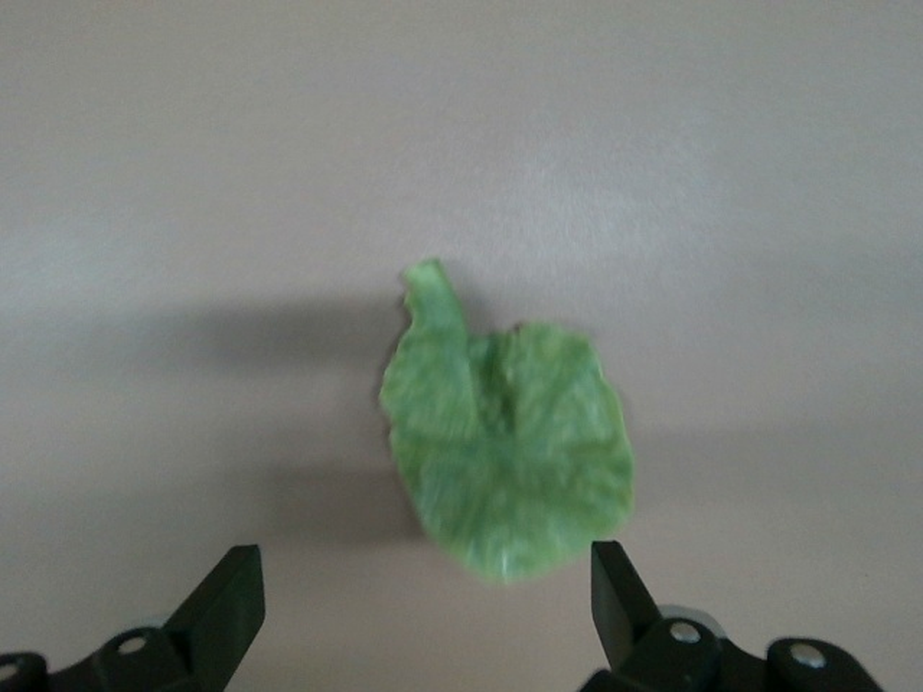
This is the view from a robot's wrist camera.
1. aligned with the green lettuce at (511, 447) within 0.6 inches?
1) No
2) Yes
1
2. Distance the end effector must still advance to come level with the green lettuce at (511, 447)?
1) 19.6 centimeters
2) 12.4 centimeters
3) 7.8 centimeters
3
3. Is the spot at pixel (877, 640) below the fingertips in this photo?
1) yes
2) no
1
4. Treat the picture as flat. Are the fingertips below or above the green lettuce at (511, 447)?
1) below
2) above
1
